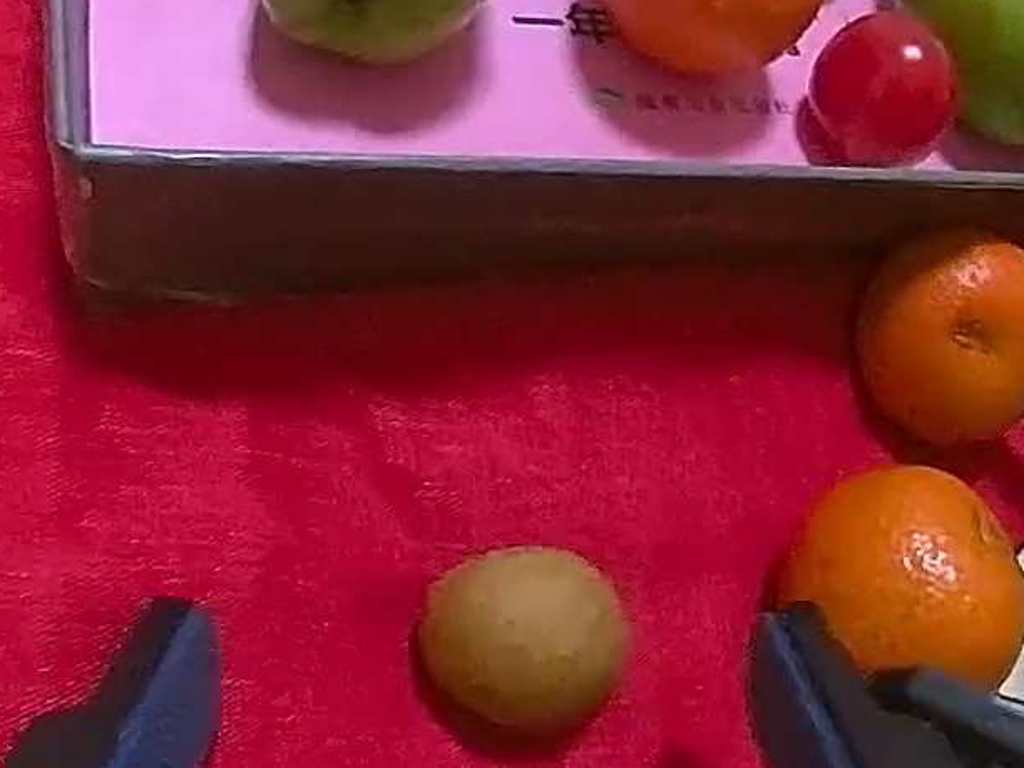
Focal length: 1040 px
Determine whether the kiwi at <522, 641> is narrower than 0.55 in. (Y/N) N.
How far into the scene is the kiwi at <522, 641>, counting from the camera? 5.0 in.
